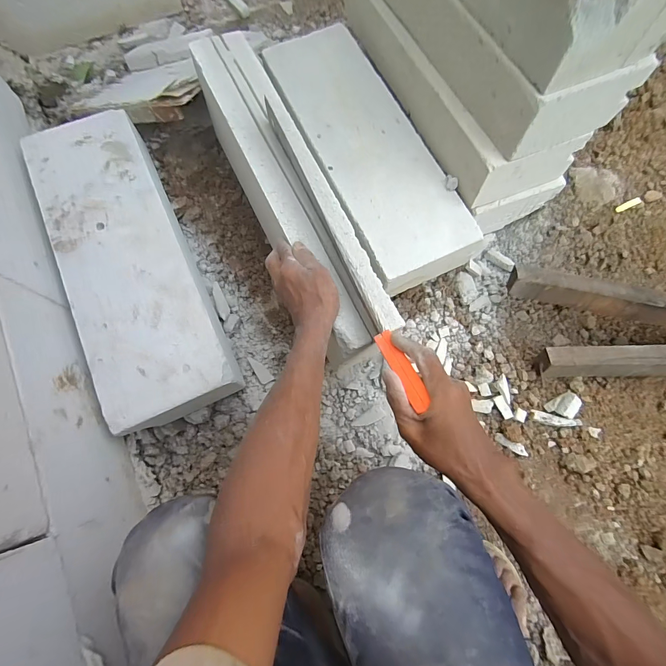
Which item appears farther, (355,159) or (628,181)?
(628,181)

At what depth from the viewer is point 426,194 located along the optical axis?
642mm

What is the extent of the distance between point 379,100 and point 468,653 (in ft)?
2.786

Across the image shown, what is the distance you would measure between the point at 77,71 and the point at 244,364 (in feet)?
2.911

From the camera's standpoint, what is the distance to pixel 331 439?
2.168 feet

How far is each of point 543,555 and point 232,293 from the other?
0.630 meters

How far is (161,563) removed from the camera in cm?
29.2

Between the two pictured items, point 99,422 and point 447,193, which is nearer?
point 99,422

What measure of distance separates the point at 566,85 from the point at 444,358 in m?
0.452

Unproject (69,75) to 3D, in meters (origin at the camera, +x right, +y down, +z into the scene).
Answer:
(-0.660, -0.645, 0.873)

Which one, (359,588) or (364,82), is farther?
(364,82)

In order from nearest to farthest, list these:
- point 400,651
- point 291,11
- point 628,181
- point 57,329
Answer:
1. point 400,651
2. point 57,329
3. point 628,181
4. point 291,11

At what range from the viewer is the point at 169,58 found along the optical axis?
2.804 feet

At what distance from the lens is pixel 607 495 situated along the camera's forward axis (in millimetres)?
625

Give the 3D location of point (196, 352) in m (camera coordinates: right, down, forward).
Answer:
(-0.220, 0.032, 0.563)

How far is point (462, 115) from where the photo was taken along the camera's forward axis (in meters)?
0.594

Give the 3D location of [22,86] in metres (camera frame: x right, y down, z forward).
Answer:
(-0.726, -0.576, 0.814)

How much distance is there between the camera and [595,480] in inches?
24.83

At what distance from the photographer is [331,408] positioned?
675mm

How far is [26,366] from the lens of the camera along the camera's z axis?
18.09 inches

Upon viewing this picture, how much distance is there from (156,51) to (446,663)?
3.935 feet

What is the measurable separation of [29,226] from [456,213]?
29.76 inches

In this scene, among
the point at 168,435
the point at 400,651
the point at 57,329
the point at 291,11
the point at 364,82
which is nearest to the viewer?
the point at 400,651
